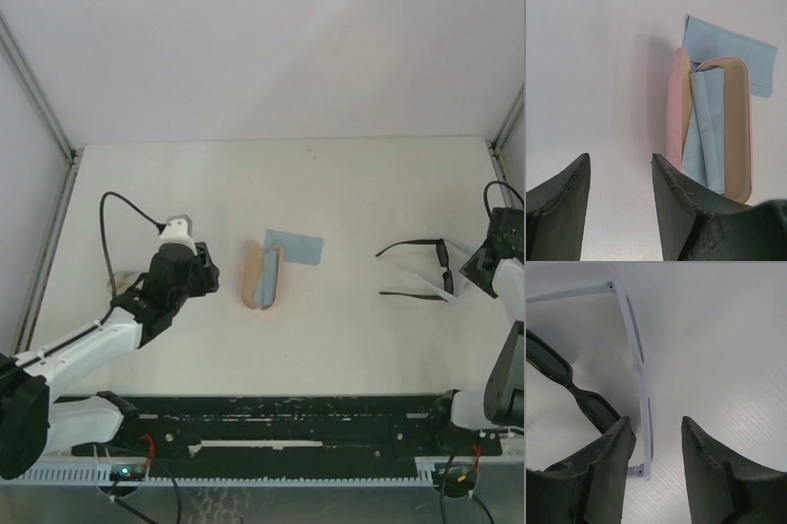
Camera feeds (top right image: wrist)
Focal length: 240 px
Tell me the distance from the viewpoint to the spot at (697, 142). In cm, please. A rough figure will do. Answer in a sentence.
The camera's distance to the spot at (697, 142) comes out to 27 centimeters.
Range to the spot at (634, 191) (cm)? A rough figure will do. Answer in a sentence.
The spot at (634, 191) appears at a camera distance of 25 centimeters.
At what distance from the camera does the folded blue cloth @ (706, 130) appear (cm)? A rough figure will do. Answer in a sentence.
The scene depth at the folded blue cloth @ (706, 130) is 26 centimeters.
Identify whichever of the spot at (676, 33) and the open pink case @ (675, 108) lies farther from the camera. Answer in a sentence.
Of the spot at (676, 33) and the open pink case @ (675, 108), the more remote from the camera is the spot at (676, 33).
